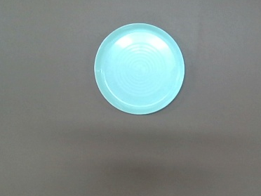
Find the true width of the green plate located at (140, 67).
18.9 cm wide.
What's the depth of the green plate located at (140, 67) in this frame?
That's 57.4 cm.
